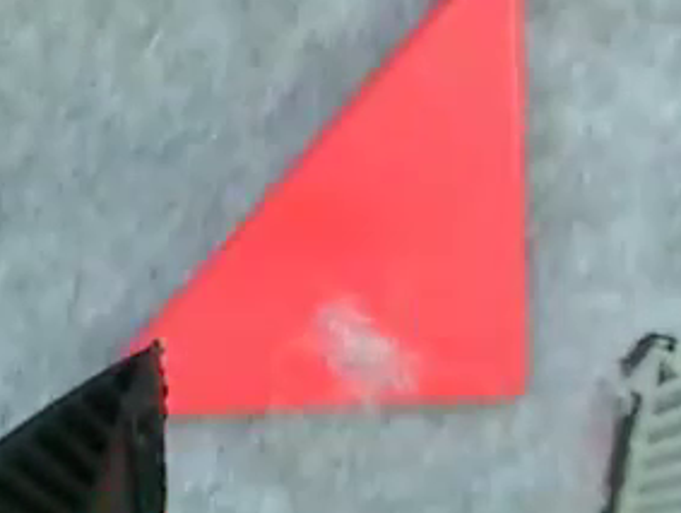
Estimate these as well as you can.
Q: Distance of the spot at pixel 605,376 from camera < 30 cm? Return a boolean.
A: true
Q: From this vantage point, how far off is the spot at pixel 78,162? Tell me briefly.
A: The spot at pixel 78,162 appears at a camera distance of 15.3 cm.
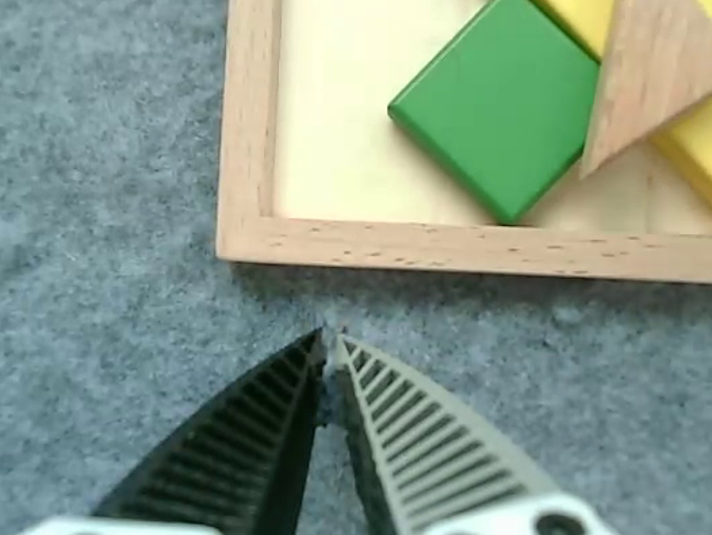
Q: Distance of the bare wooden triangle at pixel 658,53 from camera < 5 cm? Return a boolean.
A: false
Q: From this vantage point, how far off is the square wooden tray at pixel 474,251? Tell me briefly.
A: The square wooden tray at pixel 474,251 appears at a camera distance of 12.2 cm.
